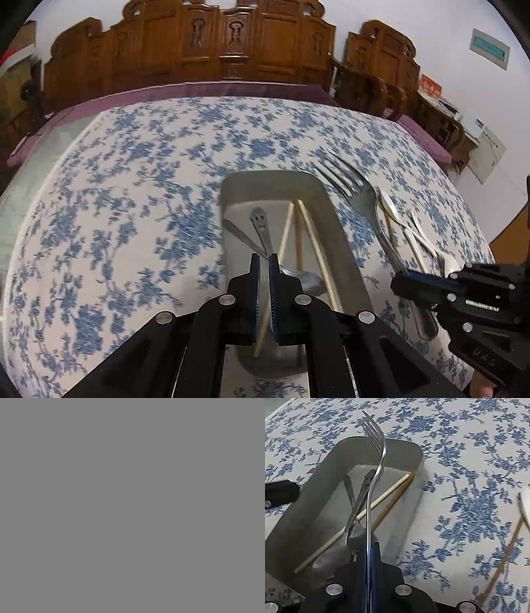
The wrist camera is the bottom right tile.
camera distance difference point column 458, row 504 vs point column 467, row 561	5 centimetres
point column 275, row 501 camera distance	14 centimetres
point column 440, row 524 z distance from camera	24 centimetres
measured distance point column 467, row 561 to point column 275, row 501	19 centimetres
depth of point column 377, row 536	24 centimetres
